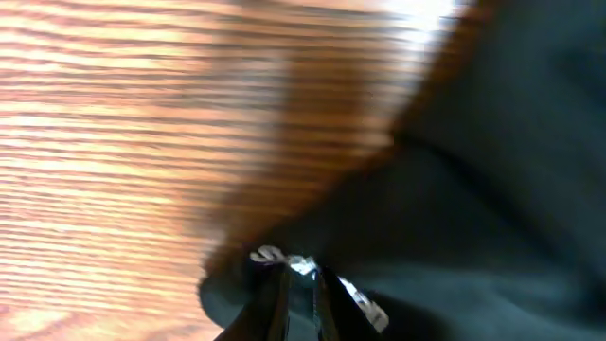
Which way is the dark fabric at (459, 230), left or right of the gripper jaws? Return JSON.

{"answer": "right"}

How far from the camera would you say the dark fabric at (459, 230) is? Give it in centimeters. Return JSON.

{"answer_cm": 8.4}

